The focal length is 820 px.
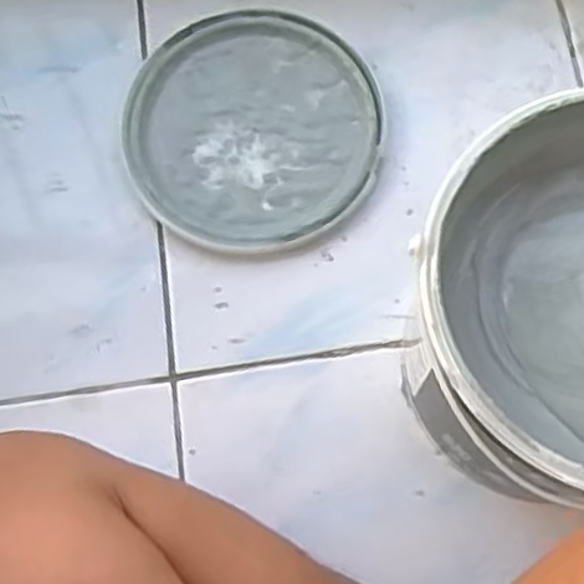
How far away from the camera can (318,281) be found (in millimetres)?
532

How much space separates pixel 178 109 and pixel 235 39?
0.07m

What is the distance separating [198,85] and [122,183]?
88mm

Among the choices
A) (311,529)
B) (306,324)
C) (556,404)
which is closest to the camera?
(556,404)

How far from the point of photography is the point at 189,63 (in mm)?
574

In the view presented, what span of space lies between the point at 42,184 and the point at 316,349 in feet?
0.70

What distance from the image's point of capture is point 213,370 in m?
0.52

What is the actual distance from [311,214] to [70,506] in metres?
0.25

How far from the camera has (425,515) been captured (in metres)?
0.49

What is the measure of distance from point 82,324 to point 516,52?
0.35 metres

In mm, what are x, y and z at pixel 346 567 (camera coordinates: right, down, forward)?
(31, 158, 475)

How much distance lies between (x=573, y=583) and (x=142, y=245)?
379 mm

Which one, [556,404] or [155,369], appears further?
[155,369]

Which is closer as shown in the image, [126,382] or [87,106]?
[126,382]

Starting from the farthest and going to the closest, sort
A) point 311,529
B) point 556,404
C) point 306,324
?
point 306,324
point 311,529
point 556,404

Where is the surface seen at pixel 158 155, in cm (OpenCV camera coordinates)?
(-9.0, -9.2, 55.5)

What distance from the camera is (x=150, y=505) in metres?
0.39

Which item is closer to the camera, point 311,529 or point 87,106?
point 311,529

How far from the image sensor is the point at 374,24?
0.57m

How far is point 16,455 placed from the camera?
388 mm

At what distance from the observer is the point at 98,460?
0.40 m

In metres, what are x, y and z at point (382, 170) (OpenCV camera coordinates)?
(0.061, -0.081, 0.544)

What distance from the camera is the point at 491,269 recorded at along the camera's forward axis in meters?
0.37
